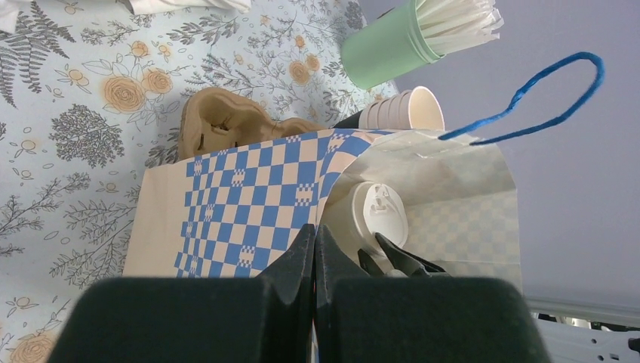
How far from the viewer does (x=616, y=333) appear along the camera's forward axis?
41.5 centimetres

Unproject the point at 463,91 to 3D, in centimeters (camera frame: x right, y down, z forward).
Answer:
(30.7, -20.2, 70.2)

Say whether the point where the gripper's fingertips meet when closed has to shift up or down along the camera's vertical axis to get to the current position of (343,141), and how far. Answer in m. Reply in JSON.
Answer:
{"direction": "up", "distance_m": 0.041}

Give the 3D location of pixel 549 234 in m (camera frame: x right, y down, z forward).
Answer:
(0.535, 0.117, 0.755)

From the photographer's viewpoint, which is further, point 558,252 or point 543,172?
point 558,252

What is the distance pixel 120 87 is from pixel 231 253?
0.269m

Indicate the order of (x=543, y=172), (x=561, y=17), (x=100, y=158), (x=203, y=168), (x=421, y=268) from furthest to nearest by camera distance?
(x=543, y=172) → (x=561, y=17) → (x=100, y=158) → (x=421, y=268) → (x=203, y=168)

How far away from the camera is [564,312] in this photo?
738 mm

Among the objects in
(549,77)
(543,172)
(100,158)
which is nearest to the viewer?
(100,158)

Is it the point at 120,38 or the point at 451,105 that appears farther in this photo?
the point at 451,105

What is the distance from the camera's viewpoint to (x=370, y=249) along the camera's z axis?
1.126ft

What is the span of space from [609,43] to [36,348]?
2.784 feet

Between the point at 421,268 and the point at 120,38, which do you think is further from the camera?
the point at 120,38

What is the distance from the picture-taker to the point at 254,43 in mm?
469

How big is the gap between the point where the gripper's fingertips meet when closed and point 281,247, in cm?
2.4

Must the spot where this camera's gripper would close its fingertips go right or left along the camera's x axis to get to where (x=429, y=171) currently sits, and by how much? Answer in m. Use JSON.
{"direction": "right", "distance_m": 0.118}

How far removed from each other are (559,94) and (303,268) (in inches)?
28.04

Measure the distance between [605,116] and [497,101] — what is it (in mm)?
179

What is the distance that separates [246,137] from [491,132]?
56.3 cm

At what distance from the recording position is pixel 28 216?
282mm

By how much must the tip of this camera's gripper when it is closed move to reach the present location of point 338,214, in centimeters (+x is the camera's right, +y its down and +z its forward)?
(2.1, 1.3, 20.8)

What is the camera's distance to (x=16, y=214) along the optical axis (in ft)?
0.908

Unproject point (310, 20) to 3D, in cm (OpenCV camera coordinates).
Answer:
(-1.9, -28.3, 55.6)

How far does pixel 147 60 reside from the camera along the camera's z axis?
366mm

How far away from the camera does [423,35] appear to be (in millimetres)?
494

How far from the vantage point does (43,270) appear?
0.284 meters

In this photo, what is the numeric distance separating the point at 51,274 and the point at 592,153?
849 mm
